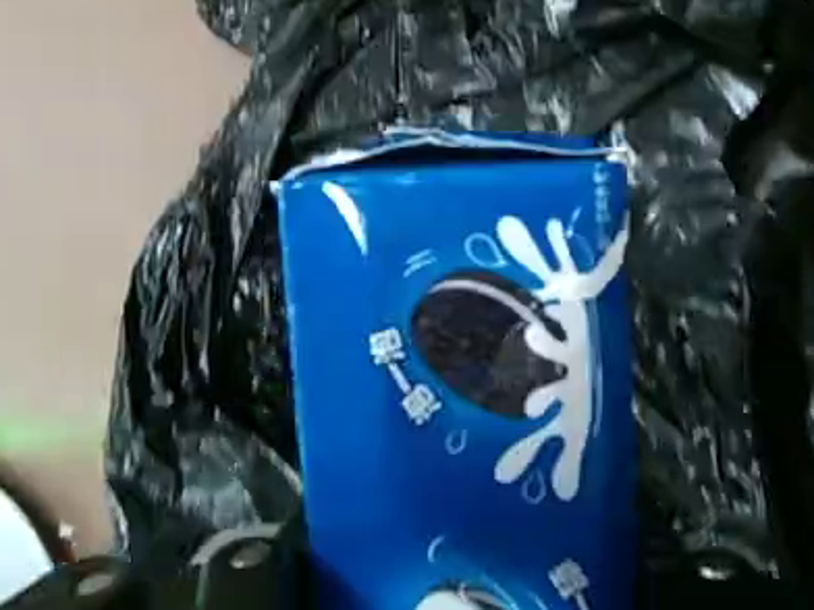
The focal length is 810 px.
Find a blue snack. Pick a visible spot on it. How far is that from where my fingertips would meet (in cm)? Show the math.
Where the fingertips would meet: pixel (488, 486), depth ≈ 15.6 cm
Blue snack: pixel (455, 401), depth ≈ 10.0 cm
Forward = object depth − fingertip depth = 10.0 − 15.6 = -5.6 cm
Right of the fingertips ≈ -0.1 cm
Down from the fingertips ≈ -2.9 cm
Straight-line distance = √(forward² + right² + down²) = √((-5.6)² + (-0.1)² + (-2.9)²) = 6.3 cm
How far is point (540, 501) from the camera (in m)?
0.10
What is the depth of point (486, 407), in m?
0.10
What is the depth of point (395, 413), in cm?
10.2
